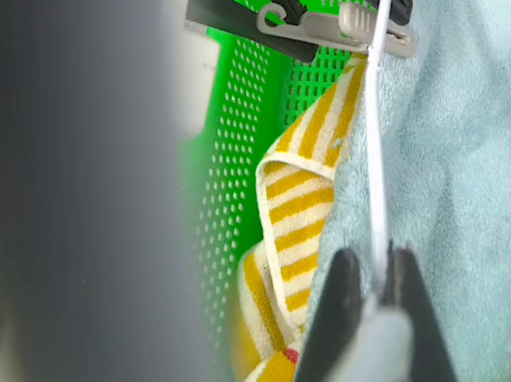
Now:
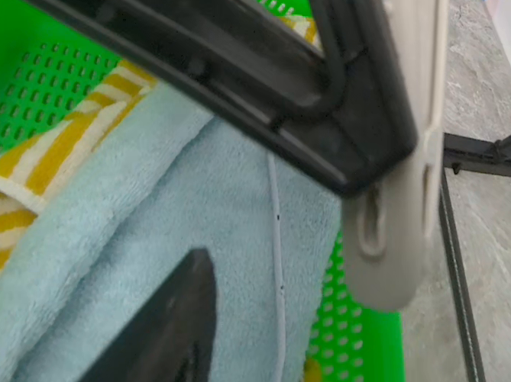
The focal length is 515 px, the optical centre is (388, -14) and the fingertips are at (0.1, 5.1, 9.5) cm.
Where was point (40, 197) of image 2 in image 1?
[311, 160]
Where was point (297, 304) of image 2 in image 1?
out of view
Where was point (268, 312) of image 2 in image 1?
out of view
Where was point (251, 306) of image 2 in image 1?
[495, 220]
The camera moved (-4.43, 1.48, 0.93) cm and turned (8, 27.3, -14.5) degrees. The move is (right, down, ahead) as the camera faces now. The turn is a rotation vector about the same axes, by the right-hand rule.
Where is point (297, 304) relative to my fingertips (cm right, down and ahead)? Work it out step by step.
In image 1: out of view, so can't triangulate
Depth ≈ 25.6 cm
Right of the camera ≈ -4.5 cm
Down from the camera ≈ 14.8 cm
From the fingertips = (right, down, depth) − fingertips = (-4.5, 14.8, 25.6) − (0.1, 5.1, 9.5) = (-4.6, 9.7, 16.1) cm
Would closing now pinch that exact spot? no
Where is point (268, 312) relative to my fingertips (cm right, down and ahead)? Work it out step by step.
In image 1: out of view, so can't triangulate
Depth ≈ 24.8 cm
Right of the camera ≈ -5.7 cm
Down from the camera ≈ 14.7 cm
From the fingertips = (right, down, depth) − fingertips = (-5.7, 14.7, 24.8) − (0.1, 5.1, 9.5) = (-5.8, 9.6, 15.3) cm
Would closing now pinch that exact spot? no
